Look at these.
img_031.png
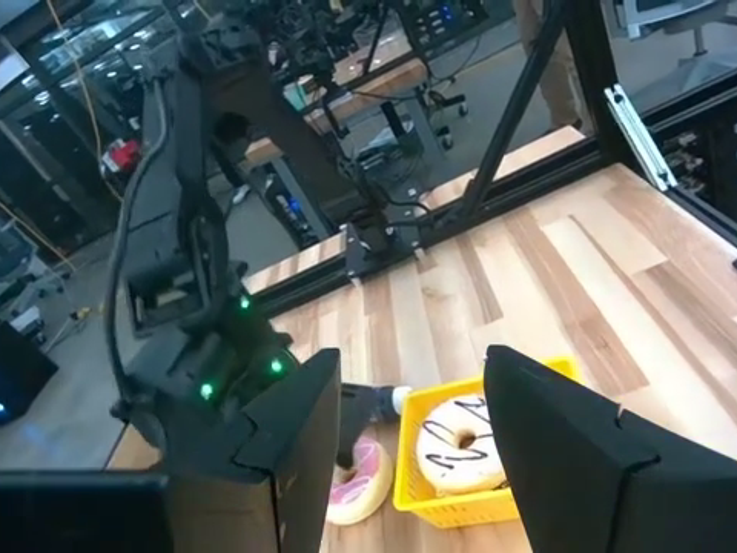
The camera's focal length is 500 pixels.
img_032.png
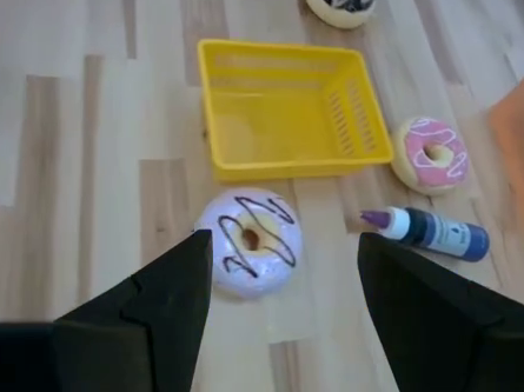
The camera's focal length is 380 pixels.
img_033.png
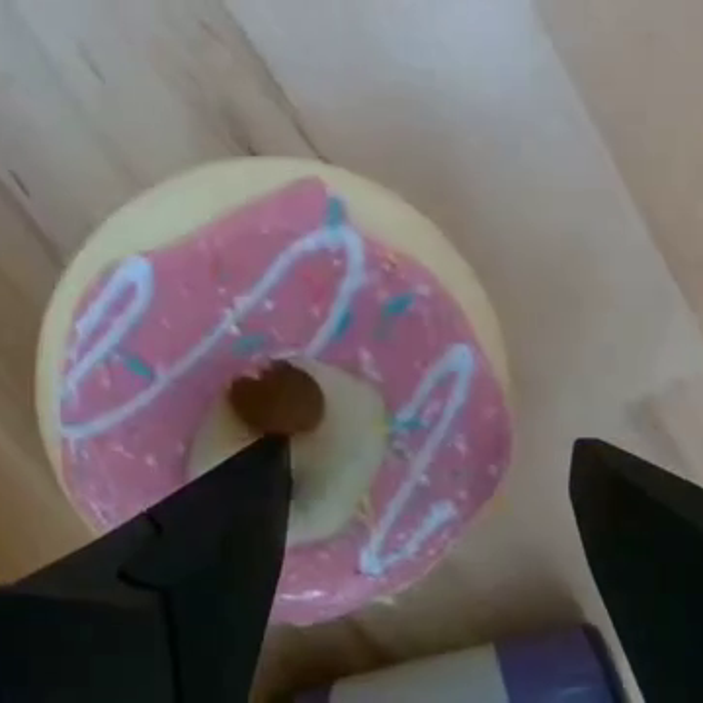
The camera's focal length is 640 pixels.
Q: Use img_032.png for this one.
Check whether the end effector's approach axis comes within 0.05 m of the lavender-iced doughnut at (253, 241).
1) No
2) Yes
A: 1)
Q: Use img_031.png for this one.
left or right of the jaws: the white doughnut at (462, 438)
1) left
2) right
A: 2)
